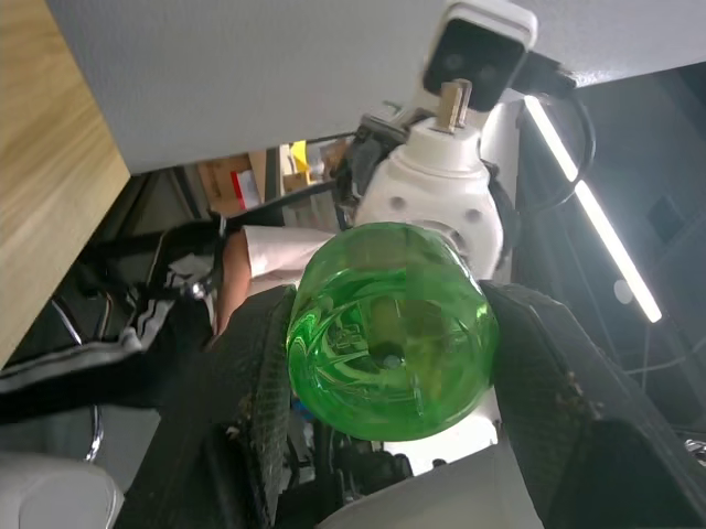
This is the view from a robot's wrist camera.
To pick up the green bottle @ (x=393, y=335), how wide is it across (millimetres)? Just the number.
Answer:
40
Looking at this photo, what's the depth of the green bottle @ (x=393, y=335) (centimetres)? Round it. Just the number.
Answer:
8
